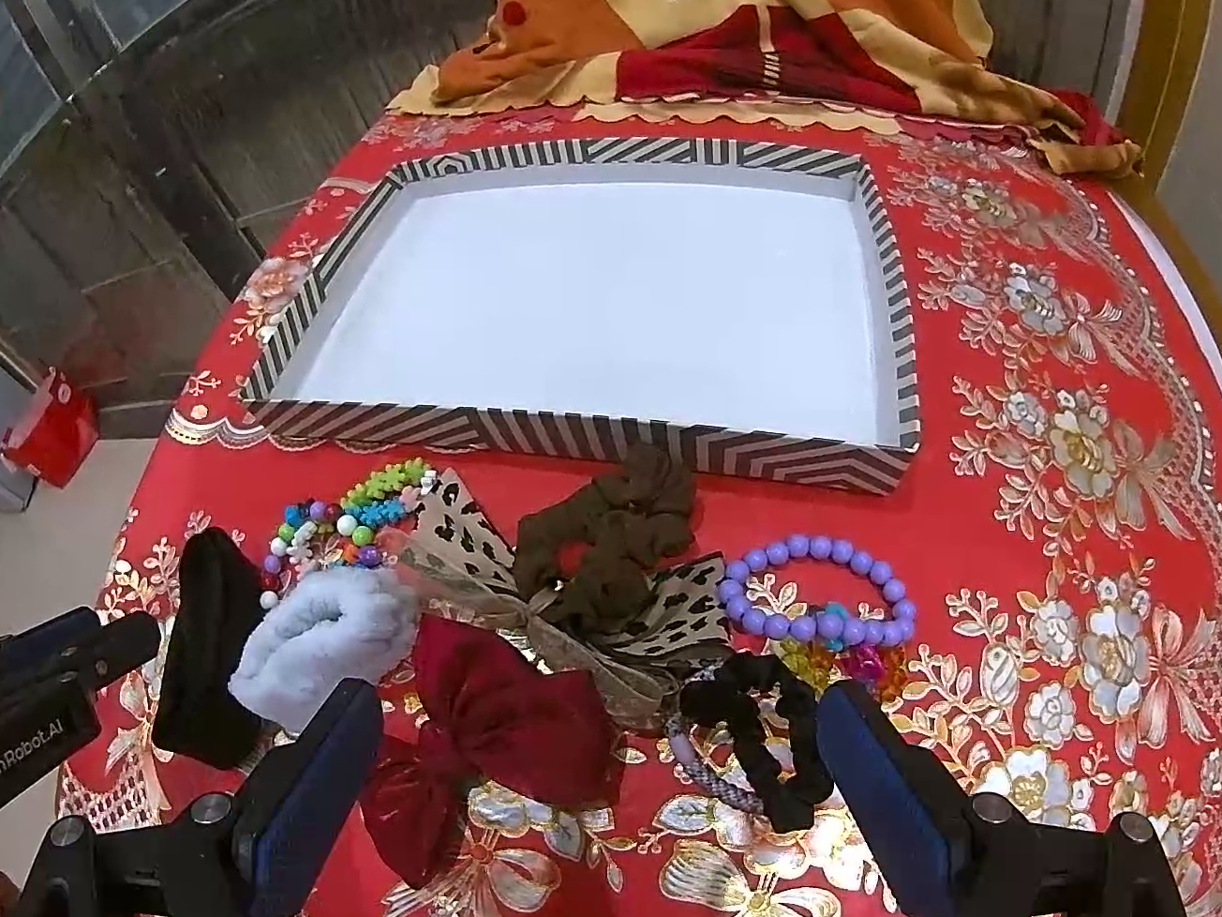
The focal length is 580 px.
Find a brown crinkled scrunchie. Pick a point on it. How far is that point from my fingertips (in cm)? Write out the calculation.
Where the fingertips would meet: at (596, 687), depth: about 12.9 cm
Brown crinkled scrunchie: at (630, 512), depth: about 22.1 cm
Forward = object depth - fingertip depth = 22.1 - 12.9 = 9.2 cm
Right of the fingertips: about 1.3 cm
Down from the fingertips: about -4.3 cm
Distance = sqrt(forward^2 + right^2 + down^2) = sqrt(9.2^2 + 1.3^2 + (-4.3)^2) = 10.2 cm
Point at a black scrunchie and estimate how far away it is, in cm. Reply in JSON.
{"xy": [723, 699], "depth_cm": 17.1}
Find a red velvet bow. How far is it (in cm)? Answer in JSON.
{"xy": [536, 732], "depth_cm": 18.8}
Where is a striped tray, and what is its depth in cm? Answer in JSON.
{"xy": [713, 449], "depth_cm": 22.0}
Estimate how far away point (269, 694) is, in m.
0.193
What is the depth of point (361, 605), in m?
0.193
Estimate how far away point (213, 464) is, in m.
0.302
